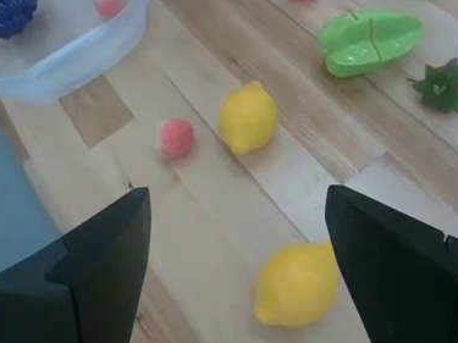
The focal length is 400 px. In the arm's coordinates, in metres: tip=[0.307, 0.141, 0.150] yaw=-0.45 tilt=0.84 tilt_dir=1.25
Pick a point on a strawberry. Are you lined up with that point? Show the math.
Strawberry: pixel (446, 88)
Where the gripper would land if lowered straight down: (256, 272)
Gap right in the image ≈ 0.137 m
Gap up in the image ≈ 0.117 m
Image right, in the arm's axes = (cos(yaw), sin(yaw)) = (cos(-0.45), sin(-0.45)) = (0.900, -0.435)
Image up, in the arm's axes = (-sin(yaw), cos(yaw)) = (0.435, 0.900)
Move = gap right × image right + gap up × image up = 0.137 × (0.900, -0.435) + 0.117 × (0.435, 0.900) = (0.174, 0.046) m
Goal = tip + move = (0.307, 0.141) + (0.174, 0.046) = (0.481, 0.187) m
Distance to move = √(0.174² + 0.046²) = 0.180 m
Lined up (within 0.02 m)? 0.180 ≥ 0.02, so no
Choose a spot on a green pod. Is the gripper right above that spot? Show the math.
Green pod: pixel (367, 38)
Where the gripper would land if lowered straight down: (256, 272)
Gap right in the image ≈ 0.090 m
Gap up in the image ≈ 0.160 m
Image right, in the arm's axes = (cos(yaw), sin(yaw)) = (cos(-0.45), sin(-0.45)) = (0.900, -0.435)
Image up, in the arm's axes = (-sin(yaw), cos(yaw)) = (0.435, 0.900)
Move = gap right × image right + gap up × image up = 0.090 × (0.900, -0.435) + 0.160 × (0.435, 0.900) = (0.151, 0.105) m
Goal = tip + move = (0.307, 0.141) + (0.151, 0.105) = (0.458, 0.246) m
Distance to move = √(0.151² + 0.105²) = 0.184 m
Lined up (within 0.02 m)? 0.184 ≥ 0.02, so no
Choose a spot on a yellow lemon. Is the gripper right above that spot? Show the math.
Yellow lemon: pixel (247, 111)
Where the gripper would land if lowered straight down: (256, 272)
Gap right in the image ≈ 0.001 m
Gap up in the image ≈ 0.105 m
Image right, in the arm's axes = (cos(yaw), sin(yaw)) = (cos(-0.45), sin(-0.45)) = (0.900, -0.435)
Image up, in the arm's axes = (-sin(yaw), cos(yaw)) = (0.435, 0.900)
Move = gap right × image right + gap up × image up = 0.001 × (0.900, -0.435) + 0.105 × (0.435, 0.900) = (0.047, 0.094) m
Goal = tip + move = (0.307, 0.141) + (0.047, 0.094) = (0.354, 0.235) m
Distance to move = √(0.047² + 0.094²) = 0.105 m
Lined up (within 0.02 m)? 0.105 ≥ 0.02, so no
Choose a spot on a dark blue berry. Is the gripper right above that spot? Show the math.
Dark blue berry: pixel (3, 9)
Where the gripper would land if lowered straight down: (256, 272)
Gap right in the image ≈ -0.214 m
Gap up in the image ≈ 0.230 m
Image right, in the arm's axes = (cos(yaw), sin(yaw)) = (cos(-0.45), sin(-0.45)) = (0.900, -0.435)
Image up, in the arm's axes = (-sin(yaw), cos(yaw)) = (0.435, 0.900)
Move = gap right × image right + gap up × image up = -0.214 × (0.900, -0.435) + 0.230 × (0.435, 0.900) = (-0.093, 0.300) m
Goal = tip + move = (0.307, 0.141) + (-0.093, 0.300) = (0.214, 0.441) m
Distance to move = √((-0.093)² + 0.300²) = 0.314 m
Lined up (within 0.02 m)? 0.314 ≥ 0.02, so no
